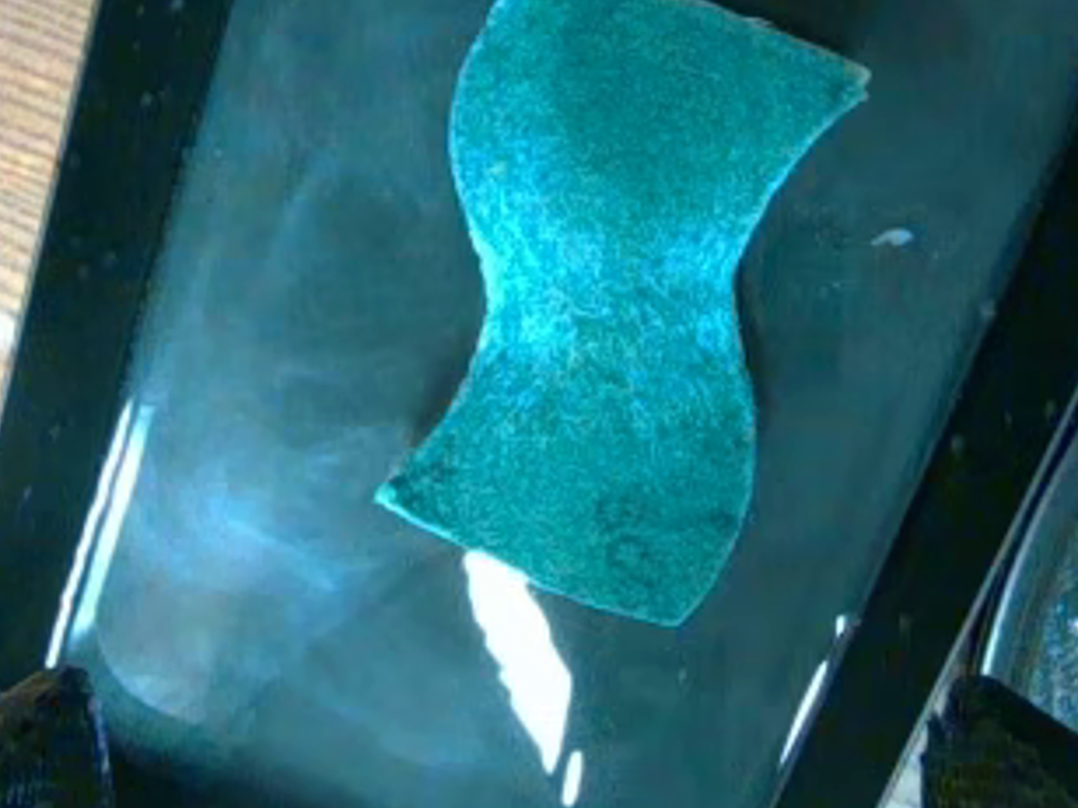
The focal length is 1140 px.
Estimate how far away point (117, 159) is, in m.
0.23
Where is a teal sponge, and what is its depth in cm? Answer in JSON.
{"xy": [642, 106], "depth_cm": 20.5}
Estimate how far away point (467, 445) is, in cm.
22.5
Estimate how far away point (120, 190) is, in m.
0.23
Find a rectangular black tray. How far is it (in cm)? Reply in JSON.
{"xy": [449, 767], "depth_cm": 26.9}
